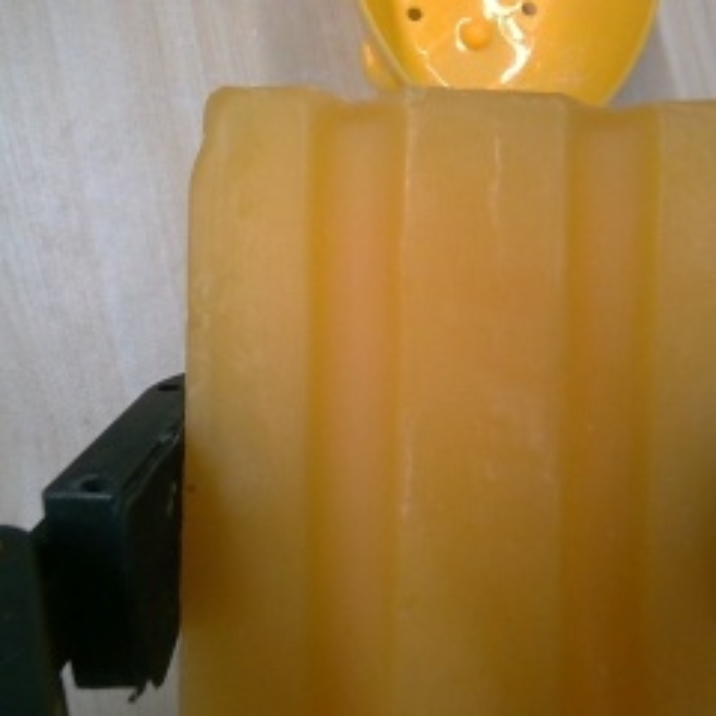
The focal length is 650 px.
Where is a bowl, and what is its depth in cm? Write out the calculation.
Position in the image: (505, 46)
Edges: (365, 52), (639, 52)
Apparent size = 639 - 365 = 274 px
Real size ~ 7.9 cm
Depth = focal length * real size / apparent size = 650 * 7.9 / 274 = 18.7 cm
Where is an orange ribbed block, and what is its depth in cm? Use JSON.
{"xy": [478, 404], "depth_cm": 7.1}
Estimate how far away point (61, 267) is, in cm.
18.5
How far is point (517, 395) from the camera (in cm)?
7.2
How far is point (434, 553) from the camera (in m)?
0.07
